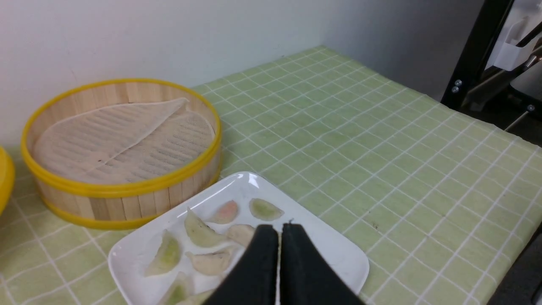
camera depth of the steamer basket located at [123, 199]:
45.6 centimeters.
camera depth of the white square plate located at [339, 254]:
47.7 centimeters.
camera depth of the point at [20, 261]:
43.6 centimeters.
